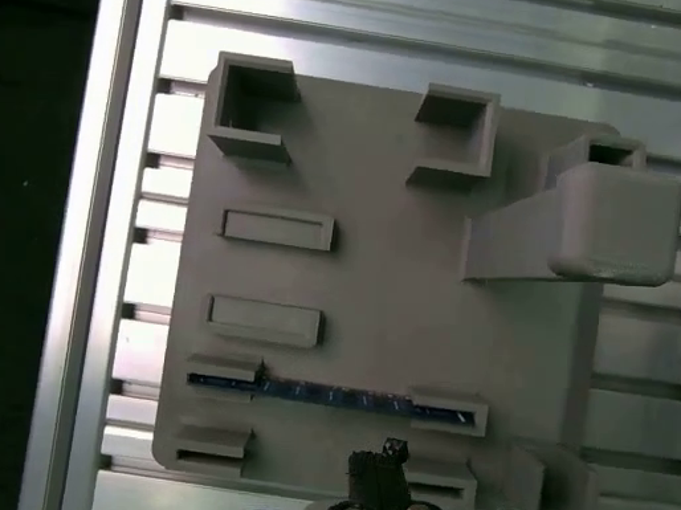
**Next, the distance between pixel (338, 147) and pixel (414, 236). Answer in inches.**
I'd say 2.3 inches.

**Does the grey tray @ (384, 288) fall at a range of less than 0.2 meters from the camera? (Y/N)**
N

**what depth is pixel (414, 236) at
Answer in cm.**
Maybe 26.9 centimeters.

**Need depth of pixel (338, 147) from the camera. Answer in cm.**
Pixel (338, 147) sits about 27.0 centimeters away.

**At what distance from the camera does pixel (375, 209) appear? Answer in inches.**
It's roughly 10.6 inches from the lens.

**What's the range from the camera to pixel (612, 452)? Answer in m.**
I'd say 0.274 meters.

